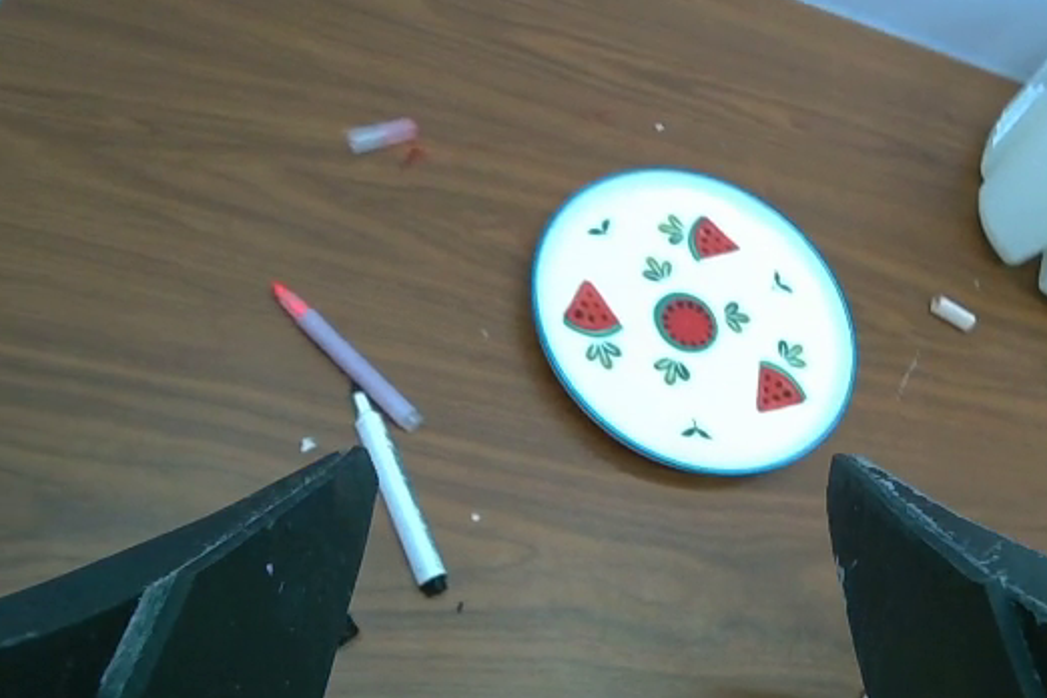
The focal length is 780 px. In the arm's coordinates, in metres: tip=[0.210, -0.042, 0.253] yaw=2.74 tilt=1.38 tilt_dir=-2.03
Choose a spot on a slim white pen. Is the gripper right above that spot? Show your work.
Slim white pen: at (398, 492)
Going straight down, the gripper lands at: (449, 664)
Error right in the picture ~ -0.033 m
Error up in the picture ~ 0.073 m
Picture right, in the arm's axes = (cos(yaw), sin(yaw)) = (cos(2.74), sin(2.74)) = (-0.920, 0.391)
Picture up, in the arm's axes = (-sin(yaw), cos(yaw)) = (-0.391, -0.920)
Move = error right * picture right + error up * picture up = -0.033 * (-0.920, 0.391) + 0.073 * (-0.391, -0.920) = (0.002, -0.080) m
Goal = tip + move = (0.210, -0.042) + (0.002, -0.080) = (0.212, -0.122) m
Length of the move = sqrt(0.002**2 + (-0.080)**2) = 0.080 m
Lined up (within 0.02 m)? 0.080 >= 0.02, so no
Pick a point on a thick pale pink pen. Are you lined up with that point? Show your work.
Thick pale pink pen: at (331, 341)
Going straight down, the gripper lands at: (449, 664)
Error right in the picture ~ -0.076 m
Error up in the picture ~ 0.146 m
Picture right, in the arm's axes = (cos(yaw), sin(yaw)) = (cos(2.74), sin(2.74)) = (-0.920, 0.391)
Picture up, in the arm's axes = (-sin(yaw), cos(yaw)) = (-0.391, -0.920)
Move = error right * picture right + error up * picture up = -0.076 * (-0.920, 0.391) + 0.146 * (-0.391, -0.920) = (0.013, -0.164) m
Goal = tip + move = (0.210, -0.042) + (0.013, -0.164) = (0.223, -0.206) m
Length of the move = sqrt(0.013**2 + (-0.164)**2) = 0.165 m
Lined up (within 0.02 m)? 0.165 >= 0.02, so no
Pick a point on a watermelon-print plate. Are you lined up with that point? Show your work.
Watermelon-print plate: at (692, 319)
Going straight down, the gripper lands at: (449, 664)
Error right in the picture ~ 0.121 m
Error up in the picture ~ 0.199 m
Picture right, in the arm's axes = (cos(yaw), sin(yaw)) = (cos(2.74), sin(2.74)) = (-0.920, 0.391)
Picture up, in the arm's axes = (-sin(yaw), cos(yaw)) = (-0.391, -0.920)
Move = error right * picture right + error up * picture up = 0.121 * (-0.920, 0.391) + 0.199 * (-0.391, -0.920) = (-0.189, -0.136) m
Goal = tip + move = (0.210, -0.042) + (-0.189, -0.136) = (0.021, -0.178) m
Length of the move = sqrt((-0.189)**2 + (-0.136)**2) = 0.233 m
Lined up (within 0.02 m)? 0.233 >= 0.02, so no
